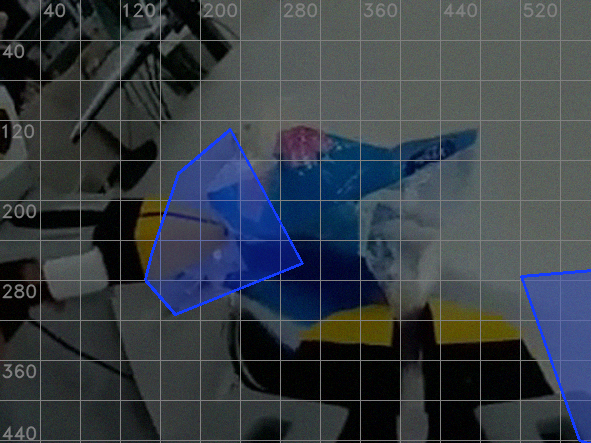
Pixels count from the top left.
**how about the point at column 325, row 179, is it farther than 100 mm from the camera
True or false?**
True.

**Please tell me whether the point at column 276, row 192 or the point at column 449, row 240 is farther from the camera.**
point at column 449, row 240

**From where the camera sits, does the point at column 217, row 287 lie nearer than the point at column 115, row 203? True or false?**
False.

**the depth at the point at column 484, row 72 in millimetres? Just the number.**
274

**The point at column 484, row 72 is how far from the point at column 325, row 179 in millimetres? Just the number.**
197

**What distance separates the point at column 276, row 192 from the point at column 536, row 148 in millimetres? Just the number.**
167

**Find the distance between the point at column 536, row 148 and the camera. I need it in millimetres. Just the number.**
213

